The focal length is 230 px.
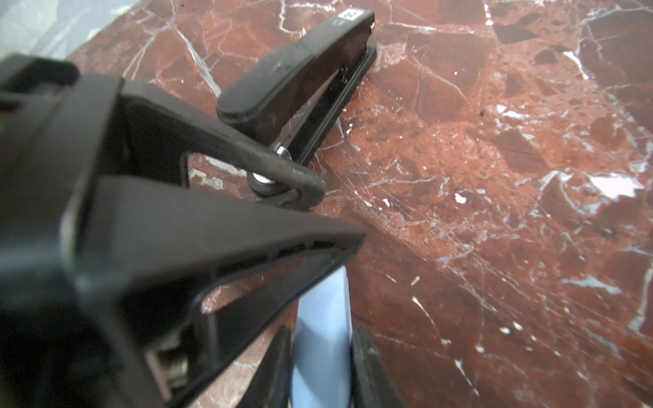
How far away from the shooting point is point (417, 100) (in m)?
0.172

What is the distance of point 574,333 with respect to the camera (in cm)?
10.4

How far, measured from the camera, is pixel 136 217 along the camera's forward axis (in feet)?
0.118

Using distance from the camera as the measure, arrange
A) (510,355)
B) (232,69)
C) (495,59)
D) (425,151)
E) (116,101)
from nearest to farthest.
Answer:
(116,101) < (510,355) < (425,151) < (495,59) < (232,69)

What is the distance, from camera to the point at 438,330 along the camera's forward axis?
0.113 m

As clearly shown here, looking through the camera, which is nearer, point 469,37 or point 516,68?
point 516,68

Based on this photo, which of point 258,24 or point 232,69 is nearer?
point 232,69

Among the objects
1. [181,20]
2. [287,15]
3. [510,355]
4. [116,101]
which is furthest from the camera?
[181,20]

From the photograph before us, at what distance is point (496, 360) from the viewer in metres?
0.105

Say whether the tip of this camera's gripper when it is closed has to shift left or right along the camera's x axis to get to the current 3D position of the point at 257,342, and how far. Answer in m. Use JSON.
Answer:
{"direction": "left", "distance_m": 0.032}

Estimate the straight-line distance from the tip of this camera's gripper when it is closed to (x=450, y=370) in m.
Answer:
0.067

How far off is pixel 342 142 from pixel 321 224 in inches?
4.40

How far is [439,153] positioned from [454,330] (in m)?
0.099

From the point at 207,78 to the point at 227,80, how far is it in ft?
0.079

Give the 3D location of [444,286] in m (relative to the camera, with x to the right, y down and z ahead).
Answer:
(0.066, 0.040, 0.120)

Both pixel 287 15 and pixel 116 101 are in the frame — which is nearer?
pixel 116 101

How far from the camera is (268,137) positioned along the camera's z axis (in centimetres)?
12.4

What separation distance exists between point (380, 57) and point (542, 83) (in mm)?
116

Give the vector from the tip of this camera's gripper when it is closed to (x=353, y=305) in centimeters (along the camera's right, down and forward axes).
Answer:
(2.0, 0.0, 3.0)

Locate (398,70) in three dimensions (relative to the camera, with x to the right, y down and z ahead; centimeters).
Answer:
(6.6, -10.3, 18.8)

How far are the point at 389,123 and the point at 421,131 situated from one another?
0.023 m

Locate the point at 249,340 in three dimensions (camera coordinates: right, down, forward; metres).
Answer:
(-0.022, 0.041, 0.075)

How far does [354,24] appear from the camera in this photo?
0.519 feet

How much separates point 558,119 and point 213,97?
0.266 metres

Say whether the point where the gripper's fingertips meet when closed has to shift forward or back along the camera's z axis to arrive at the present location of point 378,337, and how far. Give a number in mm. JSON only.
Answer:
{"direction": "forward", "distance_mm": 22}

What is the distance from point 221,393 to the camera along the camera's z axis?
0.119 meters

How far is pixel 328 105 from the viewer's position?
0.175m
